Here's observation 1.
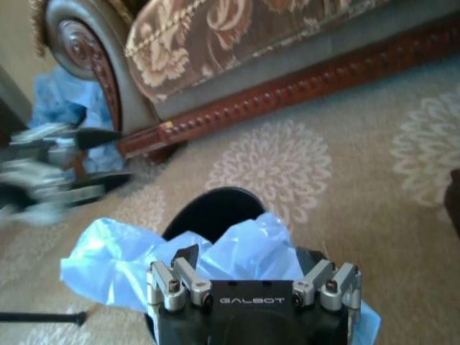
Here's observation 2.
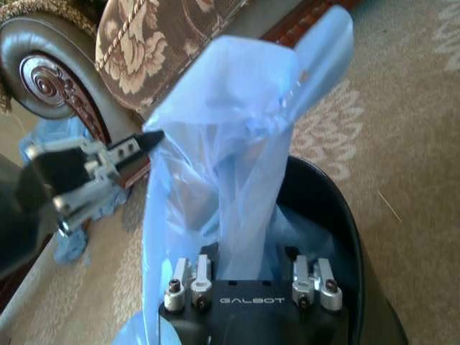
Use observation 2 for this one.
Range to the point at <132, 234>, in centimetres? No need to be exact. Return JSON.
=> {"answer_cm": 96}
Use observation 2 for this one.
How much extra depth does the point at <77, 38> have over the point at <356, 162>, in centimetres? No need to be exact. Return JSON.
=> {"answer_cm": 19}
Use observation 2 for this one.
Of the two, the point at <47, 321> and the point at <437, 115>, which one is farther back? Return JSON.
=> {"answer": "point at <47, 321>"}
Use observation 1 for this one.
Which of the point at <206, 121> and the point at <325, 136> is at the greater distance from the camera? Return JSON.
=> {"answer": "point at <206, 121>"}
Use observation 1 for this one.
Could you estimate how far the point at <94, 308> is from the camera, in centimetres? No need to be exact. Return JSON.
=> {"answer_cm": 75}
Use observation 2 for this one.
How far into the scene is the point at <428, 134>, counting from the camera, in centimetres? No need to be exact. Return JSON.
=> {"answer_cm": 44}
